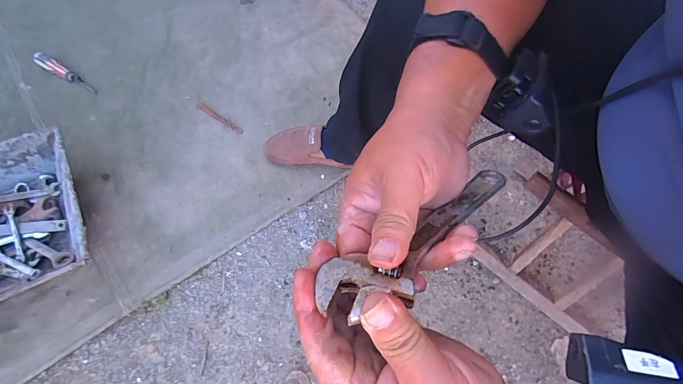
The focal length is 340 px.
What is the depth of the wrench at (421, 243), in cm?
23.6
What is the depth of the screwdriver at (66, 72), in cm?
82.8
